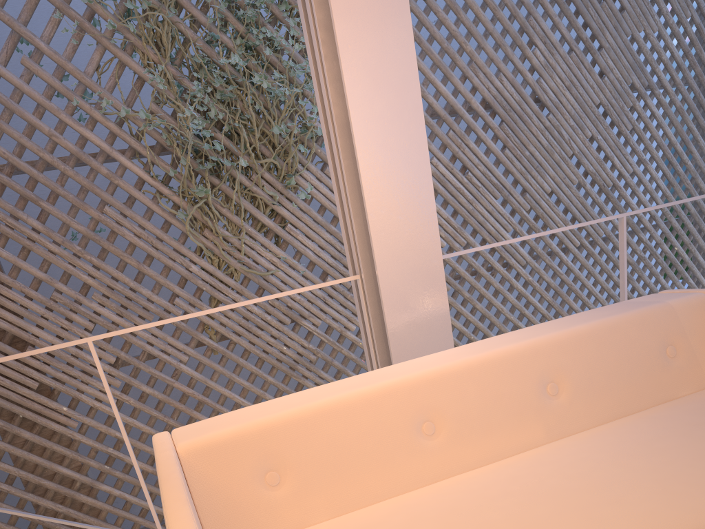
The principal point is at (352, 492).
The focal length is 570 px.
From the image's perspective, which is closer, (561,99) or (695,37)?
(561,99)

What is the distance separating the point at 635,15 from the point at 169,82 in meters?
2.62

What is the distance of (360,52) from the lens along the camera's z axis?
3.30ft

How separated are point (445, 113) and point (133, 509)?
3.10 metres

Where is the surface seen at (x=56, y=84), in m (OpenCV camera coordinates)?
(-1.08, -1.48, 2.06)

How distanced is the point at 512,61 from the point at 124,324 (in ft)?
7.67

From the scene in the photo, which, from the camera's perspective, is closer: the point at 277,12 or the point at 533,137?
the point at 277,12

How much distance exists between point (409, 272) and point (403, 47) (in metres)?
0.38

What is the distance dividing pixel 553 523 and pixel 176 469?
428 millimetres

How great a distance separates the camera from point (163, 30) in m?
2.17

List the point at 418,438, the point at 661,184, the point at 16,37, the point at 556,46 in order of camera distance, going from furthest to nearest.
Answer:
1. the point at 661,184
2. the point at 556,46
3. the point at 16,37
4. the point at 418,438

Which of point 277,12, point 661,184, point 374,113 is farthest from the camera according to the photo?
point 661,184

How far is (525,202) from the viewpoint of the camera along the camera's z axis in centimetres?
309

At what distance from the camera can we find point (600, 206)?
3.34m

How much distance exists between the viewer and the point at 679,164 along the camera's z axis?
3.61 meters

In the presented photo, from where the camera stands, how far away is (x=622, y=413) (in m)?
0.92

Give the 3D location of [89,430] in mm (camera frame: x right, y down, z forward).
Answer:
(-1763, -413, 3802)

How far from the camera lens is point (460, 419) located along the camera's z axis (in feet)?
2.78

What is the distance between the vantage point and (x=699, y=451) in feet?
2.36

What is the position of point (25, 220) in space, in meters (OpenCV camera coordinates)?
(-1.23, -1.02, 2.12)

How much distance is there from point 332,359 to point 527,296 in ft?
4.20

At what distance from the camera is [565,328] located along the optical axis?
0.91 m
